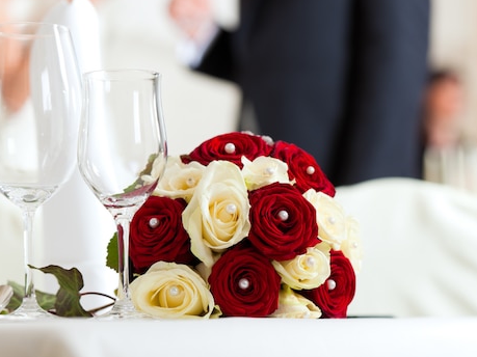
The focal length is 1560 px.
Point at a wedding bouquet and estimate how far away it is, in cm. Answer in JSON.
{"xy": [243, 236], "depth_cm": 116.0}
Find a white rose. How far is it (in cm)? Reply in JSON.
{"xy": [217, 212], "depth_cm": 116.2}
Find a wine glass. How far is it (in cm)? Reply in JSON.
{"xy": [27, 122], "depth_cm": 115.7}
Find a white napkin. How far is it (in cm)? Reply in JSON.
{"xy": [75, 197], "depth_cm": 131.4}
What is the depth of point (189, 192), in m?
1.213
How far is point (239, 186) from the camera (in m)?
1.179
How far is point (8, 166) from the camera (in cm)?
114.9
